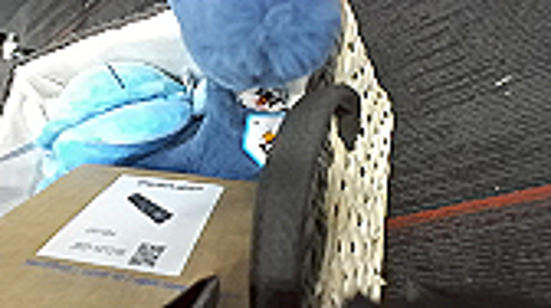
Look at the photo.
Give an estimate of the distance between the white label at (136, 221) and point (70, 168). 11.5 centimetres
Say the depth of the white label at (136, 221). 16.6 centimetres
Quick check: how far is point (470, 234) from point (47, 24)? 116.6 centimetres
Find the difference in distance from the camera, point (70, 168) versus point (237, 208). 6.5 centimetres
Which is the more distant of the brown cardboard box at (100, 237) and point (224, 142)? Point (224, 142)
